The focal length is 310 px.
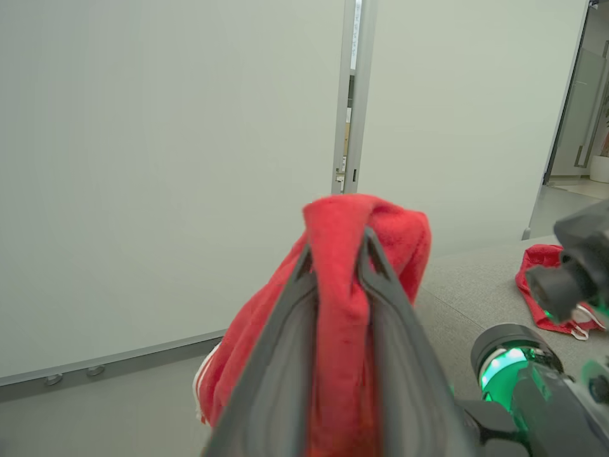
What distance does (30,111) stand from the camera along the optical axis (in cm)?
54.5

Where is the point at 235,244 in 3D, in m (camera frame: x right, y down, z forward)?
(-0.165, 0.039, 0.777)

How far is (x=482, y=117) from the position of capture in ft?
3.182

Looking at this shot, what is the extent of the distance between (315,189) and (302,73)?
0.913 feet

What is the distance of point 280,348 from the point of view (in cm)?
6.7

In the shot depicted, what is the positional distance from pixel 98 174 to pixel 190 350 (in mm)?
510

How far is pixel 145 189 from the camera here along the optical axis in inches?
25.97

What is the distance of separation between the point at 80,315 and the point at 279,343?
790mm

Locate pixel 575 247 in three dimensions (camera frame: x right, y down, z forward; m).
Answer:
(0.081, 0.006, 0.084)

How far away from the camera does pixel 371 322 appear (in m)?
0.072

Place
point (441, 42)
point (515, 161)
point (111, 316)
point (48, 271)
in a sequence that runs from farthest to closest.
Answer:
point (515, 161) > point (441, 42) > point (111, 316) > point (48, 271)

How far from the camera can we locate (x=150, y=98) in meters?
0.608

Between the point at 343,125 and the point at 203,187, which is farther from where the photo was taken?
the point at 343,125

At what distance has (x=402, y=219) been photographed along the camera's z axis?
4.39 inches

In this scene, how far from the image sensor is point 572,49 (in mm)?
1042

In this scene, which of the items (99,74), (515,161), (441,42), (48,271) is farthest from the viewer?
(515,161)

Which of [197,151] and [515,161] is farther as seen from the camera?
[515,161]

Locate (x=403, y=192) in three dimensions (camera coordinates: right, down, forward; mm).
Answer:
(306, -113, 936)

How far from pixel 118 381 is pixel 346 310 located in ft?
2.958

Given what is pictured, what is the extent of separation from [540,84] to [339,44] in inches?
33.62

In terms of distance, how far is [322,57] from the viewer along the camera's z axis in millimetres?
712

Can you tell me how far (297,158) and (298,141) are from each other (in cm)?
4.3

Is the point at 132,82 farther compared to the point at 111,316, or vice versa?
the point at 111,316
